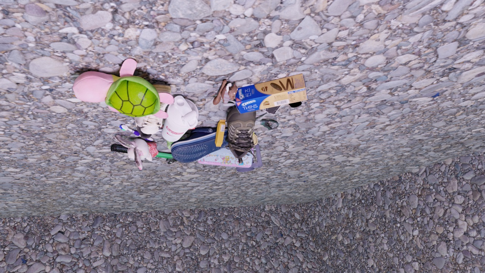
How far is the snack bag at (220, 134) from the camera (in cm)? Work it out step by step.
Edge pixels: (222, 119), (217, 147)
Physical size parallel to the image plane ≈ 10.0 cm
Size in pixels = √((222 − 217)² + (147 − 119)²) = 28 px
Focal length ≈ 350 px
Depth = focal length × physical size ÷ size in pixels = 350 × 10.0 ÷ 28 = 125.0 cm
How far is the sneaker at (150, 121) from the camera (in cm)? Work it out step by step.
Edge pixels: (168, 85), (141, 136)
Physical size parallel to the image plane ≈ 16.8 cm
Size in pixels = √((168 − 141)² + (136 − 85)²) = 58 px
Depth = focal length × physical size ÷ size in pixels = 350 × 16.8 ÷ 58 = 101.4 cm
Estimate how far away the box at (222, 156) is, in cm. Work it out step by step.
Edge pixels: (198, 160), (251, 165)
Physical size parallel to the image plane ≈ 21.2 cm
Size in pixels = √((251 − 198)² + (165 − 160)²) = 53 px
Depth = focal length × physical size ÷ size in pixels = 350 × 21.2 ÷ 53 = 140.0 cm
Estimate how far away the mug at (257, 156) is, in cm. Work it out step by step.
Edge pixels: (259, 145), (237, 171)
Physical size parallel to the image plane ≈ 15.4 cm
Size in pixels = √((259 − 237)² + (171 − 145)²) = 34 px
Depth = focal length × physical size ÷ size in pixels = 350 × 15.4 ÷ 34 = 158.5 cm
